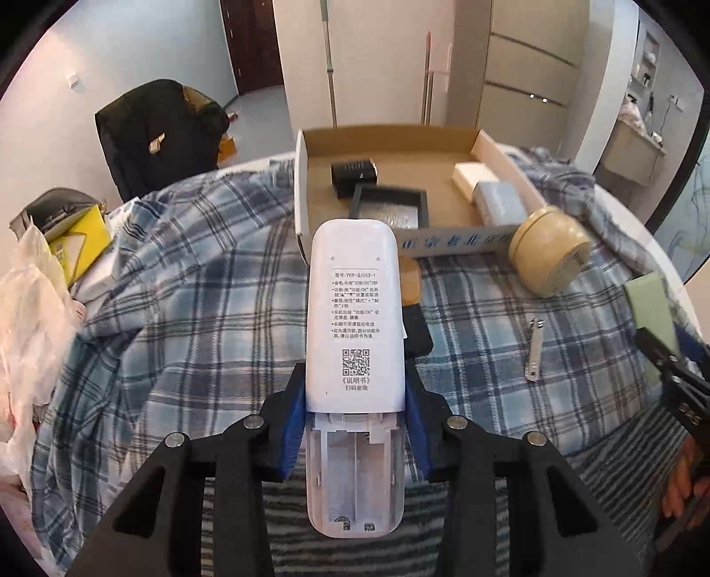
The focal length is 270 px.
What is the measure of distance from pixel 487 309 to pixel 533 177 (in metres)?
0.224

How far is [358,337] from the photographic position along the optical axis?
4.08 inches

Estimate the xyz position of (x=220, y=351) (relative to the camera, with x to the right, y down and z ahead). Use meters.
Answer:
(-0.102, 0.039, 0.187)

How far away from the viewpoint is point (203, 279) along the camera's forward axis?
0.206 metres

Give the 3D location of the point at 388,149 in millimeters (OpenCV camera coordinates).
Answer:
(43, -190, 306)

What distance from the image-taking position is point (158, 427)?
146 millimetres

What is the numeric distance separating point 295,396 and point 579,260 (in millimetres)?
226

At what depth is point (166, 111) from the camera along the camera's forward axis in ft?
2.558

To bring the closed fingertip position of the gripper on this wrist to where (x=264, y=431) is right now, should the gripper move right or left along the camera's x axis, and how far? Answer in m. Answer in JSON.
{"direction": "left", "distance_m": 0.027}

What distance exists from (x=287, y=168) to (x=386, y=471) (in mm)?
324

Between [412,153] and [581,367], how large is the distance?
30.6cm

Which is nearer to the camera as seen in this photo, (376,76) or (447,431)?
(447,431)

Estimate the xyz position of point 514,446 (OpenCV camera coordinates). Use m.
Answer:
(0.049, 0.045, 0.065)

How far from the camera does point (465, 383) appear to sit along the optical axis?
0.171m

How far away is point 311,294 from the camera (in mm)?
110

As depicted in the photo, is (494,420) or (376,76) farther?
(376,76)

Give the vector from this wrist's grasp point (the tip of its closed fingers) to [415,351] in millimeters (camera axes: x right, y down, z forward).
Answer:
(39, -1, 41)

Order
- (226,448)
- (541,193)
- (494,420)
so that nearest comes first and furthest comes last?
1. (226,448)
2. (494,420)
3. (541,193)

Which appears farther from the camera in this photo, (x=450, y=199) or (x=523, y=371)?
(x=450, y=199)

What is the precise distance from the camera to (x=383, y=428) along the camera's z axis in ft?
0.324

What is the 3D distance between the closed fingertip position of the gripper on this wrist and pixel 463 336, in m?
0.100

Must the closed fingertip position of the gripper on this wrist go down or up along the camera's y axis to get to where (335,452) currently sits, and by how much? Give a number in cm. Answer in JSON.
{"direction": "down", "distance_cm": 2.7}

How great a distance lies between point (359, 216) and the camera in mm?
244

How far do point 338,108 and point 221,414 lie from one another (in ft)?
5.336

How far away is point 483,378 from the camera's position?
0.171 meters

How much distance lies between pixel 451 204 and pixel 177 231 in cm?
28.8

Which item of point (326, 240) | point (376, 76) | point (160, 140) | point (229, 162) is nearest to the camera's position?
point (326, 240)
